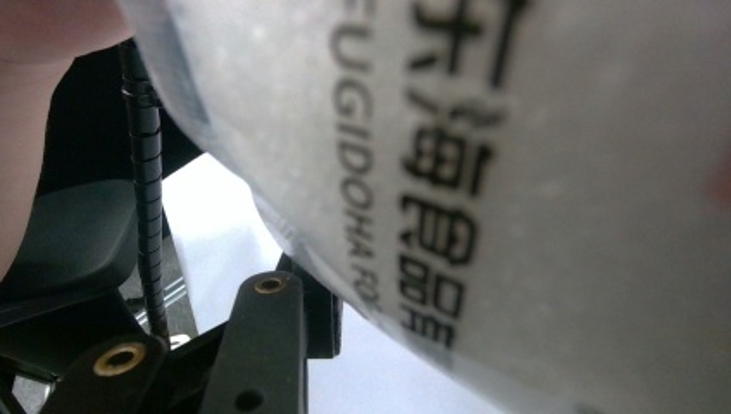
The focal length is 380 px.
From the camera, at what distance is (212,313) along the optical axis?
260mm

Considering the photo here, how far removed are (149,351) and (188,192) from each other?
32.0 centimetres

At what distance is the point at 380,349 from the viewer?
20.2cm

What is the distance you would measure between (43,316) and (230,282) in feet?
0.35

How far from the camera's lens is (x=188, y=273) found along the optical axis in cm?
29.5

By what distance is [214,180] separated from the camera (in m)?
0.36

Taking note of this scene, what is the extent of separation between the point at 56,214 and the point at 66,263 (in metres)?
0.04

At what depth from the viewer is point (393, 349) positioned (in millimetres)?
200

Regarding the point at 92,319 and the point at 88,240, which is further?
the point at 92,319

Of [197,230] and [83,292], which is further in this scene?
[197,230]

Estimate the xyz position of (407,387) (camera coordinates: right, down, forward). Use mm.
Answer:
(22, 89, 185)

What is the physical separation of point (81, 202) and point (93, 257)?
54 mm

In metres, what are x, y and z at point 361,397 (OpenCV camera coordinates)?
(-0.001, 0.097, 0.190)

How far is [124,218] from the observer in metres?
0.21

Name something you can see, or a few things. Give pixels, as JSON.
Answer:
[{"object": "packet", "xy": [519, 173]}]

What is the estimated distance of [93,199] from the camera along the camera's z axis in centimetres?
22.7

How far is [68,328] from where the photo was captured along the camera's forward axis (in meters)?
0.23

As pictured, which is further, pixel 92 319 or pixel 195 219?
pixel 195 219
